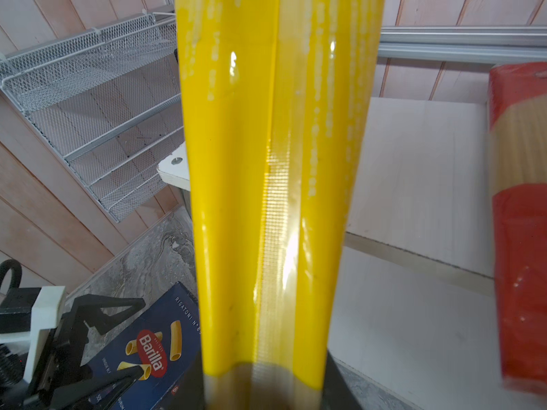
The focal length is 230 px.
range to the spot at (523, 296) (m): 0.107
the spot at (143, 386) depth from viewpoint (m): 0.347
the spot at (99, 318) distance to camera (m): 0.318
